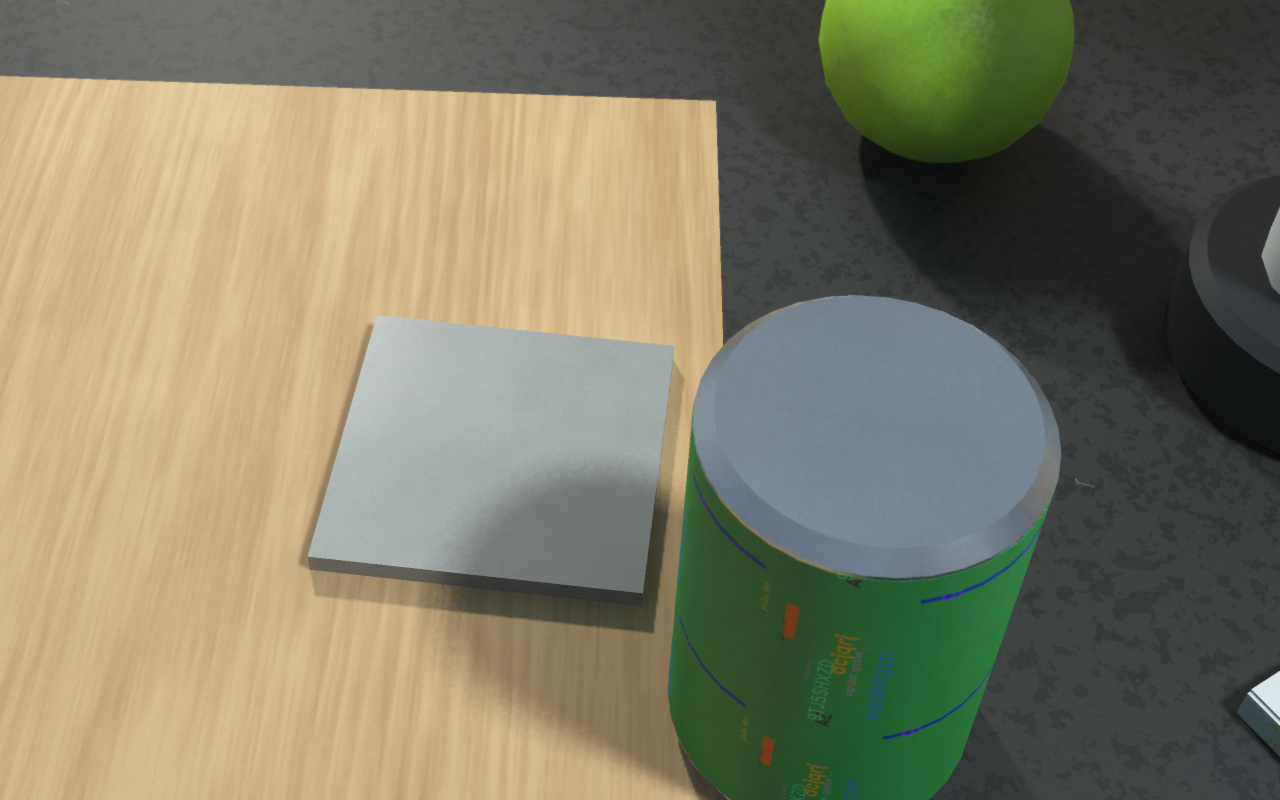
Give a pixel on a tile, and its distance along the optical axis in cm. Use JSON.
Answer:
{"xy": [499, 461], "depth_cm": 46.9}

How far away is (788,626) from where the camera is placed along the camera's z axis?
0.34 metres

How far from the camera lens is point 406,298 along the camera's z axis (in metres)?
0.52

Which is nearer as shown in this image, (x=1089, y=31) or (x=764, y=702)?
(x=764, y=702)

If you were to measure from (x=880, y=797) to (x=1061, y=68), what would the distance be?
24.6 centimetres

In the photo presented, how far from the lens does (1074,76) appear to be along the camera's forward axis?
597 mm

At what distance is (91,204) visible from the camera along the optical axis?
1.763ft

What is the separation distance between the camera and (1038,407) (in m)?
0.35

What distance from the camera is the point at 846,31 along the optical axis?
52.8 centimetres

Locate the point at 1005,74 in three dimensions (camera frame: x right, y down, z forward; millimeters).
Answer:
(108, -96, 516)

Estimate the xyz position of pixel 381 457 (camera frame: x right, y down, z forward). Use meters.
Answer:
(-0.070, 0.015, 0.469)

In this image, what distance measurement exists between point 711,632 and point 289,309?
0.20 metres

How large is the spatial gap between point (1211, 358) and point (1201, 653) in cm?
8.8

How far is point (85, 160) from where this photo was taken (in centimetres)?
55.1

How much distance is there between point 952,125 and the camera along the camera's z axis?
525mm

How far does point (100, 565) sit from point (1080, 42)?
374 mm

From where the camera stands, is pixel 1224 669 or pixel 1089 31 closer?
pixel 1224 669

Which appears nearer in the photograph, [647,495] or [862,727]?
[862,727]
